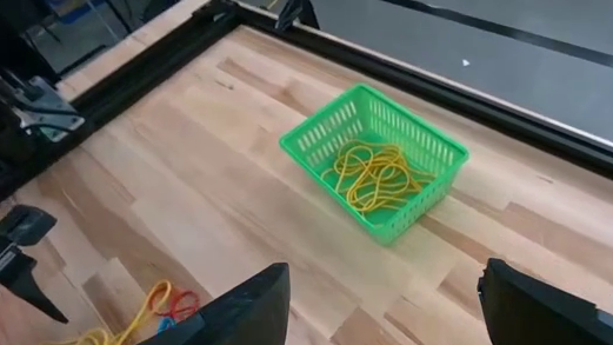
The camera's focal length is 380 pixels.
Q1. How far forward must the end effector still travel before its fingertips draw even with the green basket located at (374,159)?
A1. Estimated 301 mm.

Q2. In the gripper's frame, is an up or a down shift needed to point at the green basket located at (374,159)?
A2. It's down.

